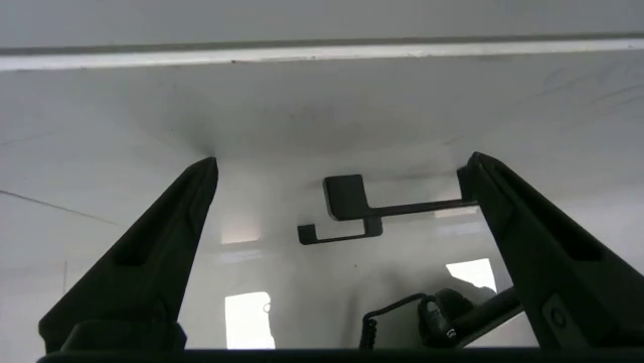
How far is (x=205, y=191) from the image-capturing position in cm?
10.7

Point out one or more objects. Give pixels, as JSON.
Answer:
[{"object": "handle", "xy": [403, 210]}]

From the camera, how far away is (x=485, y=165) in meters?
0.108
